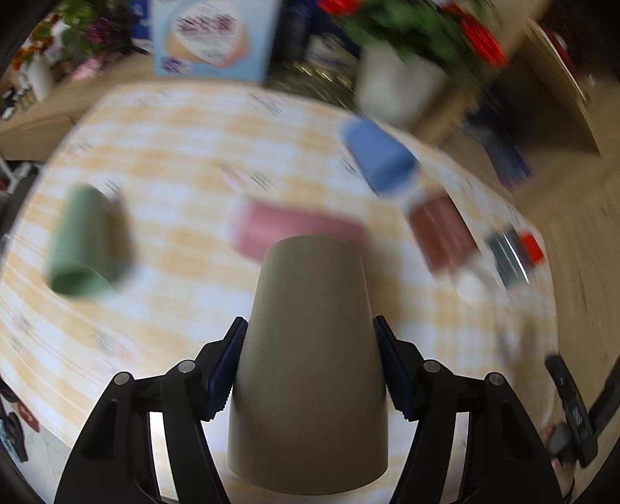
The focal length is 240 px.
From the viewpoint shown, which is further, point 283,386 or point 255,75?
point 255,75

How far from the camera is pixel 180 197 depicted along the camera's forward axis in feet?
0.764

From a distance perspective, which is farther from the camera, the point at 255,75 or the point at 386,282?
the point at 255,75

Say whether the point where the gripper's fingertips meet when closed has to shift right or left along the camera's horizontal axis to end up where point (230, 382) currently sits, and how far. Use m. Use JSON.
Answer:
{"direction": "left", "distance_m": 0.030}

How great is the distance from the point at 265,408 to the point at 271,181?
24.9 cm

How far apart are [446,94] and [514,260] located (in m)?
0.312

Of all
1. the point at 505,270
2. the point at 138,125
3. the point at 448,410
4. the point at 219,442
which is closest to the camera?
the point at 448,410

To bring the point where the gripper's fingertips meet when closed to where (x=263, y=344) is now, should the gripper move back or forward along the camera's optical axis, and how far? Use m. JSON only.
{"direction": "back", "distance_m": 0.050}

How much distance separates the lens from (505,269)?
0.303m

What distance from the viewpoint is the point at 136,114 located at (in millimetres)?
264

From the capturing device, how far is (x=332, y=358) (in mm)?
73

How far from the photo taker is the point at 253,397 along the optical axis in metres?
0.067

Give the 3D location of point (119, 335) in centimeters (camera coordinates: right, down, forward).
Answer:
(-18.0, 7.4, 16.5)

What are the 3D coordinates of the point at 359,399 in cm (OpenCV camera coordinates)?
(1.6, 4.6, 6.6)

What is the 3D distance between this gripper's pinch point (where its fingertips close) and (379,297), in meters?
0.141

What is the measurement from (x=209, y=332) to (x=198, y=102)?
34.9 centimetres

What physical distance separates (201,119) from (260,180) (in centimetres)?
15.6

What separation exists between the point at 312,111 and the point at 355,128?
105 millimetres

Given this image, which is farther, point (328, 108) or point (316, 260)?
point (328, 108)

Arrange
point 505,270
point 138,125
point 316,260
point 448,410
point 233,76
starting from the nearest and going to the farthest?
1. point 448,410
2. point 316,260
3. point 138,125
4. point 505,270
5. point 233,76

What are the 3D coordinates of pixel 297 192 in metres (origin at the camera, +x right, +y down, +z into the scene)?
(-0.014, -0.076, 0.272)

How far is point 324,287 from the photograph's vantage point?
0.093m

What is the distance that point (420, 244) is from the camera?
0.288m

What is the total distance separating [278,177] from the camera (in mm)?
274

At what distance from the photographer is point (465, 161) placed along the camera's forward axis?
0.483 m

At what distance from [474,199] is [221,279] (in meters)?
0.467

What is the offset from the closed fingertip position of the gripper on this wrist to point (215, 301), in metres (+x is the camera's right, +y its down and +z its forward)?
(-0.085, 0.006, 0.074)
